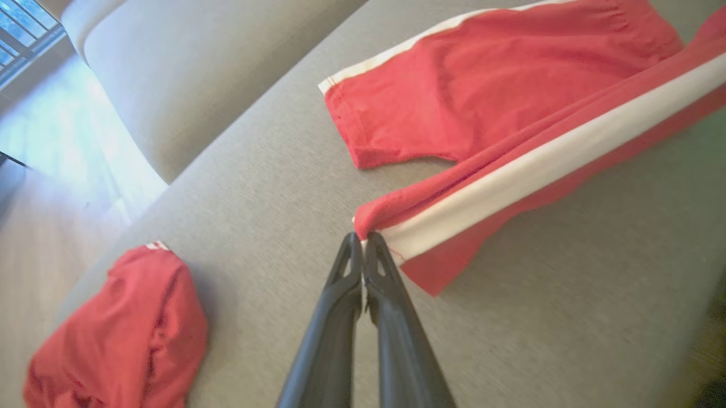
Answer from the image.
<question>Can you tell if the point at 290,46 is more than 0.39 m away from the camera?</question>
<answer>yes</answer>
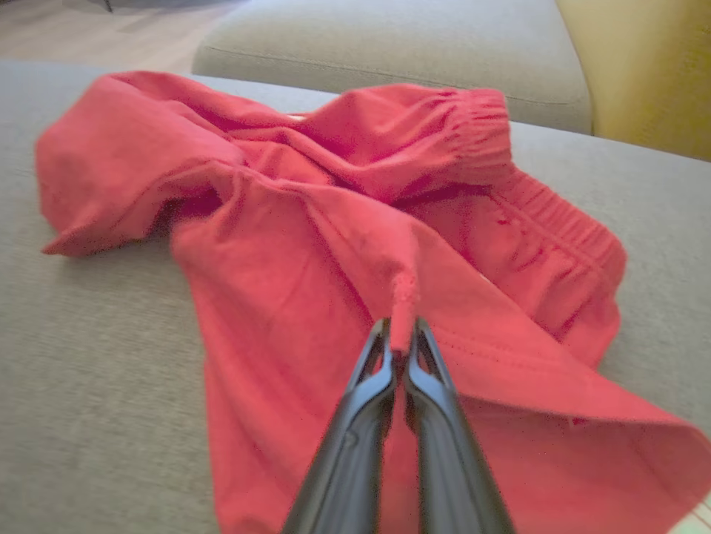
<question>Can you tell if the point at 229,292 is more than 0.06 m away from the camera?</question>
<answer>yes</answer>
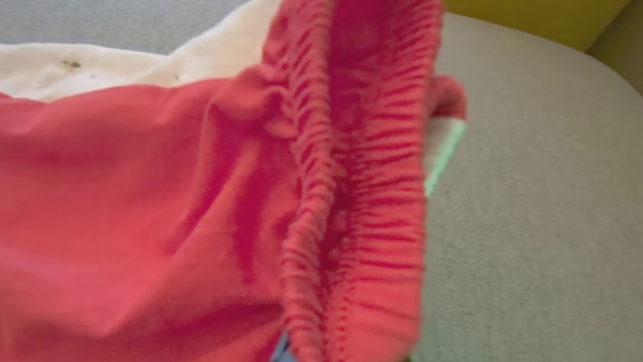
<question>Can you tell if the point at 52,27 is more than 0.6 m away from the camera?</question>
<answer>no</answer>
